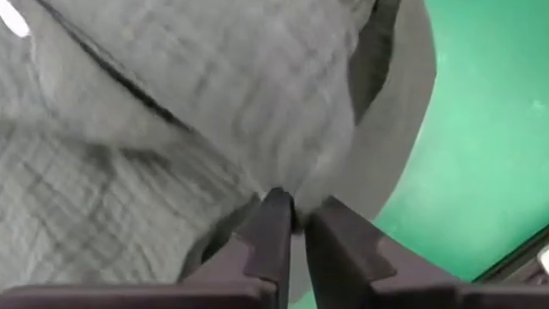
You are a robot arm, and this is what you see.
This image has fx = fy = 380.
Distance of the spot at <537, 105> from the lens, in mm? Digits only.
221
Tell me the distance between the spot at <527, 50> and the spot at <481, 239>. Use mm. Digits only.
115
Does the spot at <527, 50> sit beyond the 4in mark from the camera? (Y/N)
Y.
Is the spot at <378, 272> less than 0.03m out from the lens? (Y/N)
N.
